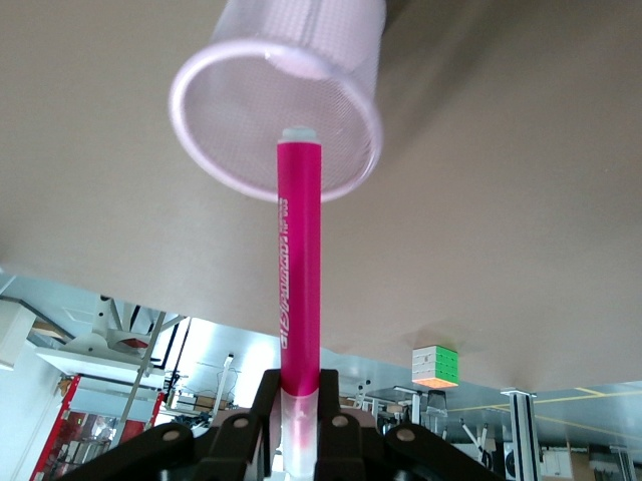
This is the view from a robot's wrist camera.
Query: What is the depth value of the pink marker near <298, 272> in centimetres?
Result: 13.4
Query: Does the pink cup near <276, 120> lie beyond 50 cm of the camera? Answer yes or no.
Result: No.
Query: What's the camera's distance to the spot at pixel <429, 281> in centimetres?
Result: 49.5
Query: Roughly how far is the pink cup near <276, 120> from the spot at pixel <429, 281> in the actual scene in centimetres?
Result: 35.2
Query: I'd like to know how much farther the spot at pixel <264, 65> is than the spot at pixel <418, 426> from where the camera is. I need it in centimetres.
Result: 8.0
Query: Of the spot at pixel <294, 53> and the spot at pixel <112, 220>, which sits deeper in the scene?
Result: spot at pixel <112, 220>
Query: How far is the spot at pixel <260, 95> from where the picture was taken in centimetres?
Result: 19.5
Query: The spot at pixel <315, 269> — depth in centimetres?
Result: 13.7
